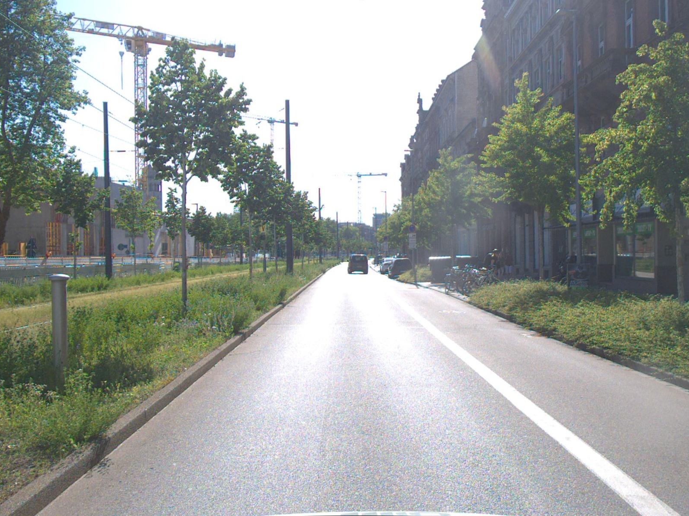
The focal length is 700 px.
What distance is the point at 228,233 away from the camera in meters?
74.1

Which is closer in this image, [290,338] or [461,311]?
[290,338]

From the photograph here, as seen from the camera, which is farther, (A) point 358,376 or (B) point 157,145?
(B) point 157,145

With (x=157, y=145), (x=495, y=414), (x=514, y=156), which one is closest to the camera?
(x=495, y=414)

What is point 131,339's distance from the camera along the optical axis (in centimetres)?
1083

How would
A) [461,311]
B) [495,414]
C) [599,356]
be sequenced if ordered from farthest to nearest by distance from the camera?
[461,311], [599,356], [495,414]

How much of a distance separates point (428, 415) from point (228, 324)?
6110 millimetres

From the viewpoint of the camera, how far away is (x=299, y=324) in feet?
52.7

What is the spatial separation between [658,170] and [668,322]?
3.36 meters

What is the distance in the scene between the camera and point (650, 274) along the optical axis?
2585cm

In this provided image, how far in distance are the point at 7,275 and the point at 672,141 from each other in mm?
25245

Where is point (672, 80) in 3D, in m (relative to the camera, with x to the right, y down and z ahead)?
(6.60, -3.41, 13.83)

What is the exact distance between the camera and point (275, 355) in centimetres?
1103

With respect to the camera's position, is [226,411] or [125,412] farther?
[226,411]

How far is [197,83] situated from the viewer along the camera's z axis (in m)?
13.2

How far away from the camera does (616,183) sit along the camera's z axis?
49.6 ft

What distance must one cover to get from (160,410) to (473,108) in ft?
219

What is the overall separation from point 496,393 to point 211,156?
296 inches

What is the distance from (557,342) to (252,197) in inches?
503

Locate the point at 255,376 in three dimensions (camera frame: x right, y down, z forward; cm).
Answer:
(-116, 148, 909)

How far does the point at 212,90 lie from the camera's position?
13441mm

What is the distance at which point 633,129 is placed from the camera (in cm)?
1452

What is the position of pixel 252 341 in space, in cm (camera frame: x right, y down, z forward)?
(-169, 147, 1282)
